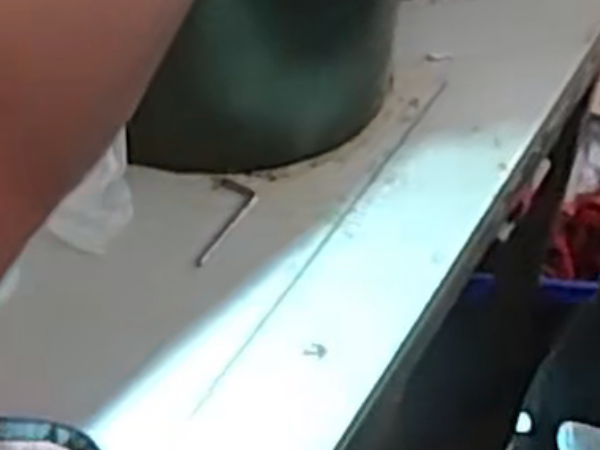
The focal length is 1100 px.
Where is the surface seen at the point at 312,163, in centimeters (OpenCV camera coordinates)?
(0.5, -3.5, 64.1)

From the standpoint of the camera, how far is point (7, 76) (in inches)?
7.66

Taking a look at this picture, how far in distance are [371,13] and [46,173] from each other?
51.7cm

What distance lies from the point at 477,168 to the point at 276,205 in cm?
11.9

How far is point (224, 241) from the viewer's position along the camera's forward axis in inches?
23.20

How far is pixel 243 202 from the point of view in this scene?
614mm

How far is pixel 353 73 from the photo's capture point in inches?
27.68

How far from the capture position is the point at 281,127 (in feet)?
2.27

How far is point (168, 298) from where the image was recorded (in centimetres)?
56.2

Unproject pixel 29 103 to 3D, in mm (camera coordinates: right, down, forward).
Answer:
(-50, -23, 199)

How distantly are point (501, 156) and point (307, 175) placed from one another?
112 millimetres

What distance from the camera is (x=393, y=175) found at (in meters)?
0.64

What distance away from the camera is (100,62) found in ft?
0.68

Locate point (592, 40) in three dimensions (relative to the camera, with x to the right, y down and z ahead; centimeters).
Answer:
(18.3, -11.9, 75.4)

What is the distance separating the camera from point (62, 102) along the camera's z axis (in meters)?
0.20

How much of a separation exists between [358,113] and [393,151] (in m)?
0.06
